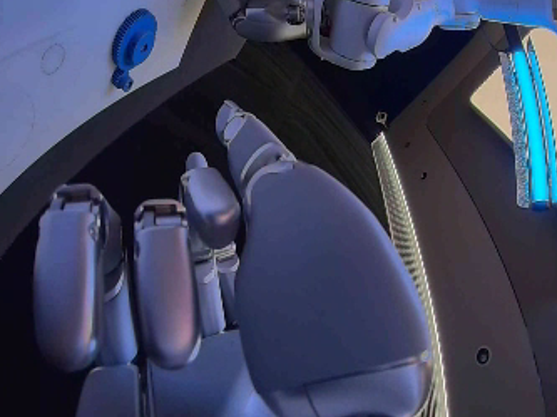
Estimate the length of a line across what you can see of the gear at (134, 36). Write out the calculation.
Actual span: about 5.7 cm
Endpoints: (126, 71), (142, 9)
Apparent span = sqrt((142 - 126)^2 + (71 - 9)^2) = 64 px
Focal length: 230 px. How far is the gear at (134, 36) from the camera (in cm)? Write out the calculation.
Depth = focal length * actual span / apparent span = 230 * 5.7 / 64 = 20.5 cm
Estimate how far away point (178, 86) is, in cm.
44.5
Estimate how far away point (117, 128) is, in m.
0.312
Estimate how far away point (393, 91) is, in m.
2.586
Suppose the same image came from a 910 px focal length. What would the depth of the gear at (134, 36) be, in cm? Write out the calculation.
Depth = focal length * actual span / apparent span = 910 * 5.7 / 64 = 81.0 cm
